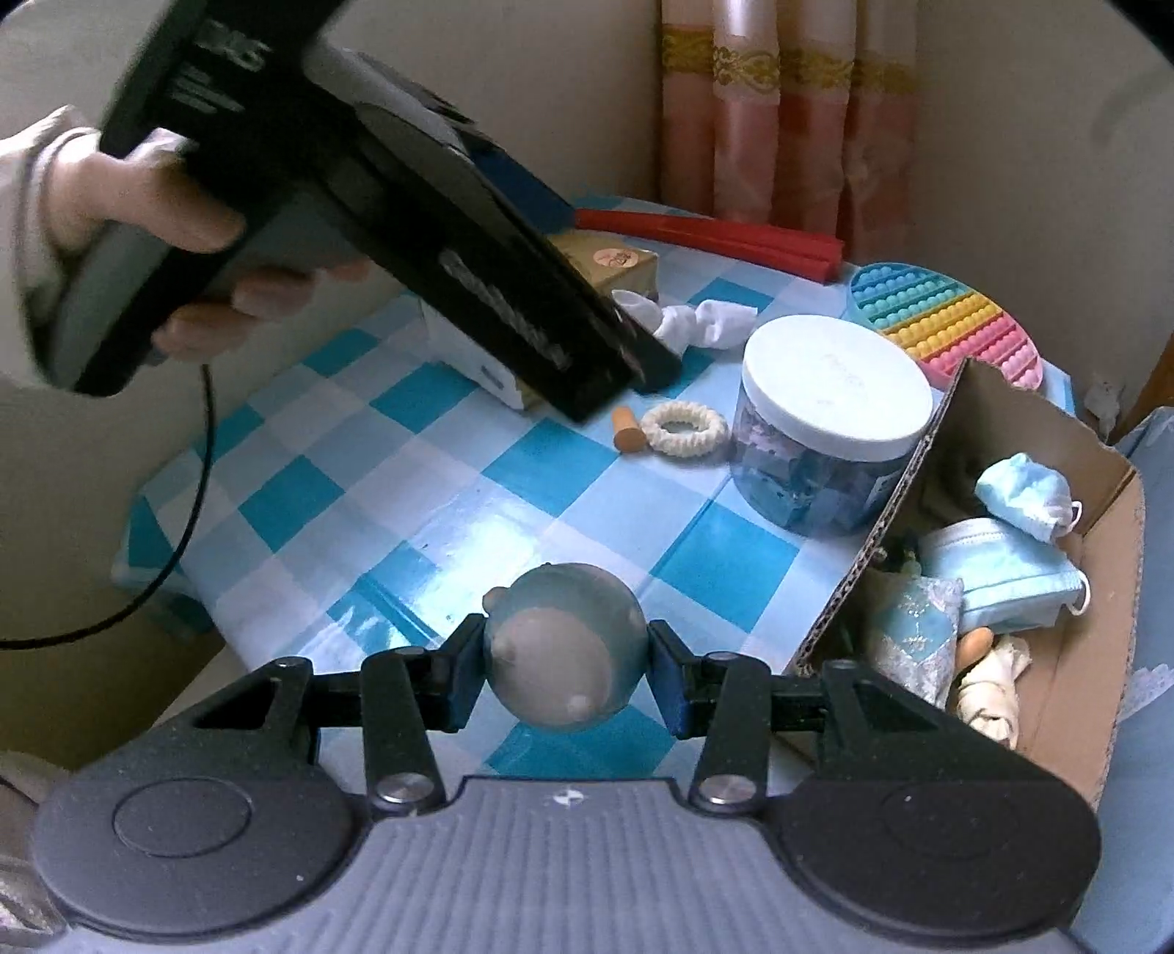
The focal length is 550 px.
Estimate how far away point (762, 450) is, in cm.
24.9
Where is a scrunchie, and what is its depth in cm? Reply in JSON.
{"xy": [683, 430], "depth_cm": 31.0}
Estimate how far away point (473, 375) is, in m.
0.342
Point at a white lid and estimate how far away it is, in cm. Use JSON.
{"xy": [830, 390], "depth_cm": 22.5}
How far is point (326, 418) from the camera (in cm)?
34.3
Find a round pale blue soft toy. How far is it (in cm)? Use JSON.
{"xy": [566, 643], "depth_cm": 11.3}
